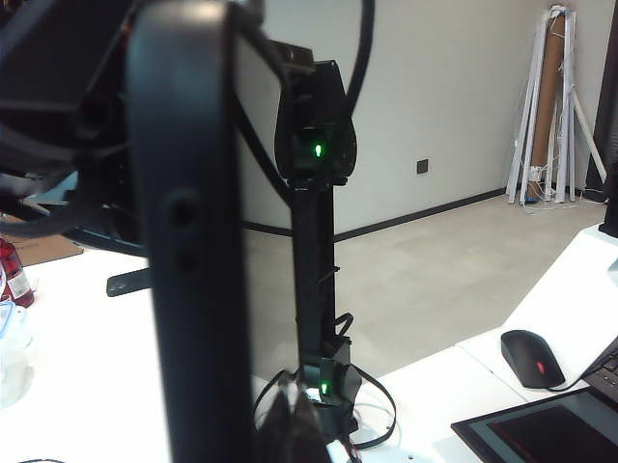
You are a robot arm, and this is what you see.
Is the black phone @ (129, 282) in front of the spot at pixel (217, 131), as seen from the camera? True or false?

false

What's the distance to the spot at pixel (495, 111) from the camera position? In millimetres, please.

Approximately 3355 mm.

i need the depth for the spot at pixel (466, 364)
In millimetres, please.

Its depth is about 681 mm.

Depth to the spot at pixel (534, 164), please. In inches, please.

That's 137.7 in.

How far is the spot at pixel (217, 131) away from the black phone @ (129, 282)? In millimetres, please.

It comes to 1027 mm.

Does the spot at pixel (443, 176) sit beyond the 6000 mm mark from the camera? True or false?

false

